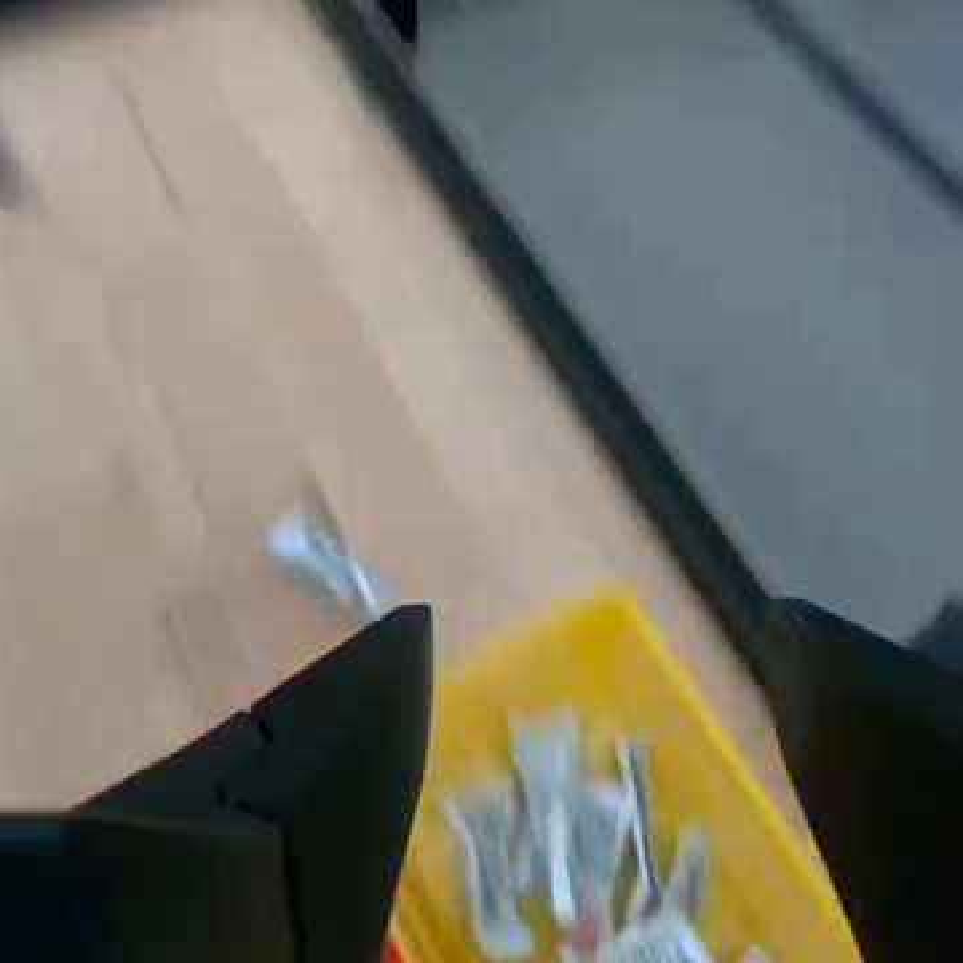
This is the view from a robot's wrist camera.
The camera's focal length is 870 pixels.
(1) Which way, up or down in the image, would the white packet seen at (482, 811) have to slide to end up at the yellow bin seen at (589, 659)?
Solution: up
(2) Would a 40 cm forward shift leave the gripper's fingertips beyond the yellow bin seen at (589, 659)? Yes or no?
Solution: yes
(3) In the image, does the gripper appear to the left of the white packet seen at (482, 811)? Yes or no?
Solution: no
